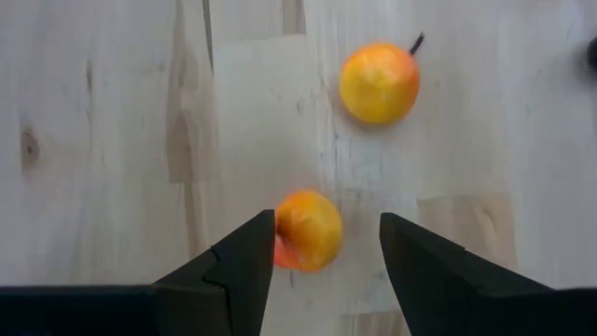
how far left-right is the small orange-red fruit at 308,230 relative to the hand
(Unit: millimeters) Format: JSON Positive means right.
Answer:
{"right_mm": -8}
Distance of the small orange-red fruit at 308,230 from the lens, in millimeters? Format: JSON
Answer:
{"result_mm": 109}
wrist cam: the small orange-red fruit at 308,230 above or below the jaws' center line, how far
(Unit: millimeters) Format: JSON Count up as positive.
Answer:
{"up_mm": -2}
